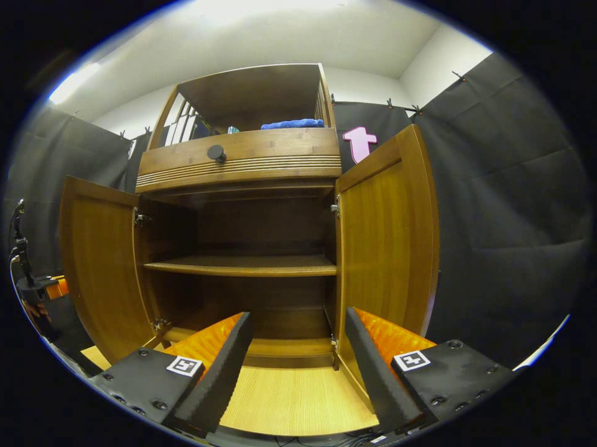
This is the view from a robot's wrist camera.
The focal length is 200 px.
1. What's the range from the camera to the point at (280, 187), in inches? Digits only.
18.6
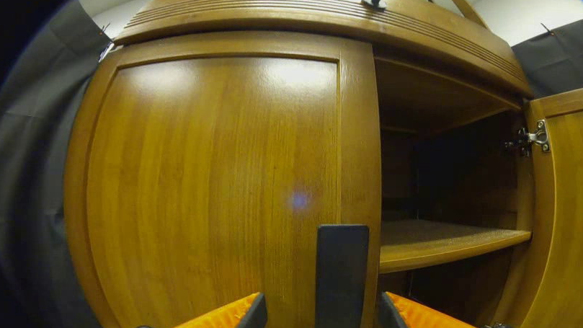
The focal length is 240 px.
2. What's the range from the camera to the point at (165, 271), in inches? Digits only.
5.4
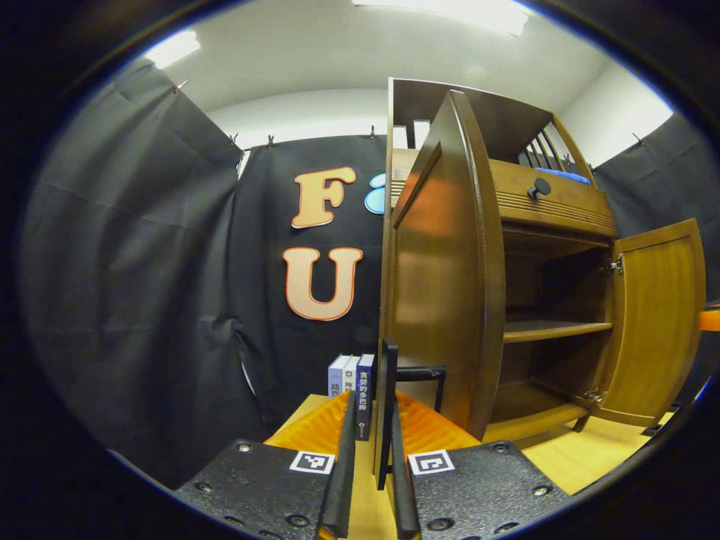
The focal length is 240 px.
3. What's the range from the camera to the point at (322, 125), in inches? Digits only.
20.3
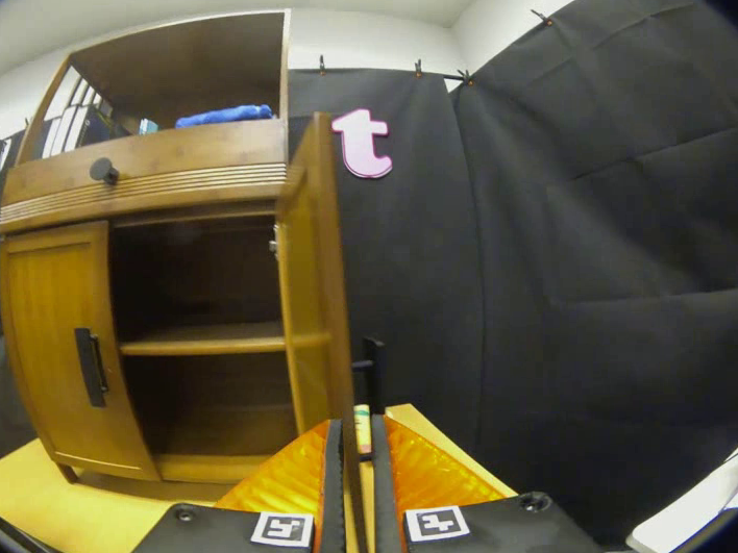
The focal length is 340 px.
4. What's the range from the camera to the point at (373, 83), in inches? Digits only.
45.0
